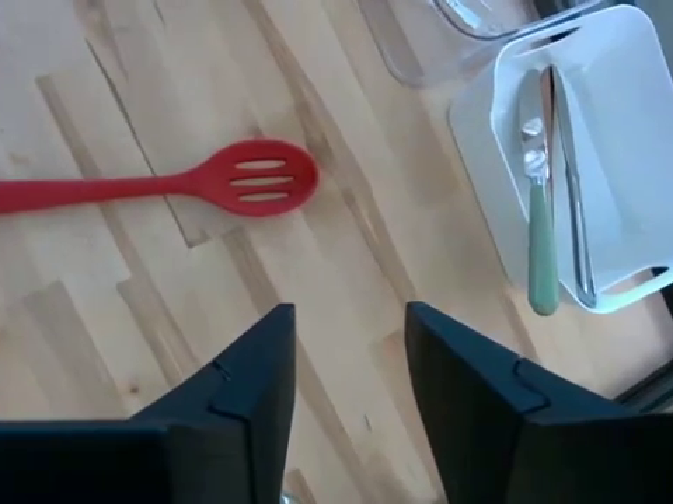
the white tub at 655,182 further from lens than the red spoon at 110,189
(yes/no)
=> yes
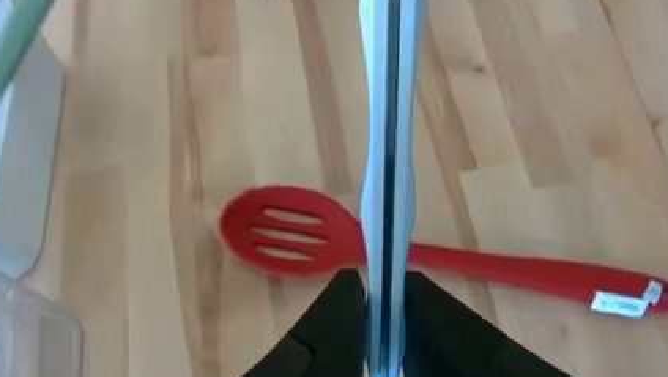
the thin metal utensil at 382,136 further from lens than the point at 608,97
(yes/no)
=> no
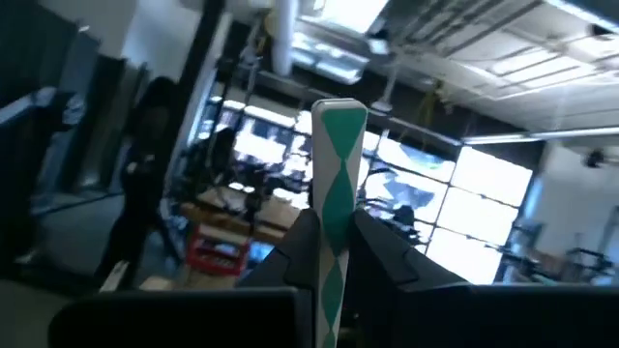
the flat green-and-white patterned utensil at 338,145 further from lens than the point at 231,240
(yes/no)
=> no
